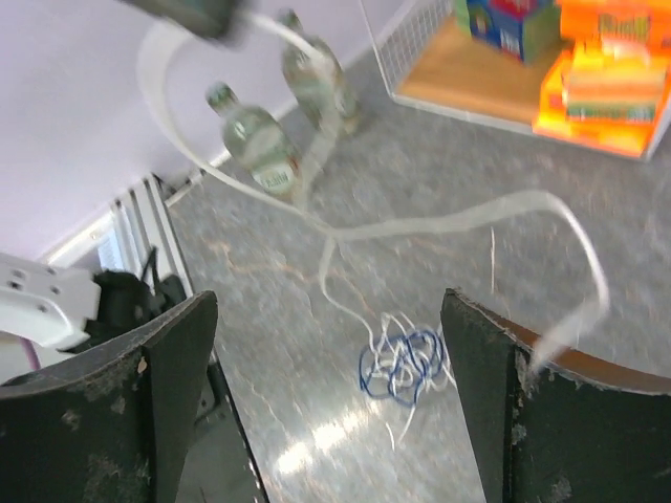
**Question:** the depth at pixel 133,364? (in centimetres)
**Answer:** 8.9 centimetres

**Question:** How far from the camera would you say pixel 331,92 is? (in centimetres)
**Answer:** 49.1 centimetres

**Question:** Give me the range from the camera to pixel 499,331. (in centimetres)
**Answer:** 10.3 centimetres

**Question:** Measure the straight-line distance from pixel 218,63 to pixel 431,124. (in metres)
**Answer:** 0.320 metres

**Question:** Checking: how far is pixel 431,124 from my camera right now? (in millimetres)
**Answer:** 507 millimetres

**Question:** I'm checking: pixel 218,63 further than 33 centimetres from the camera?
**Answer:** yes

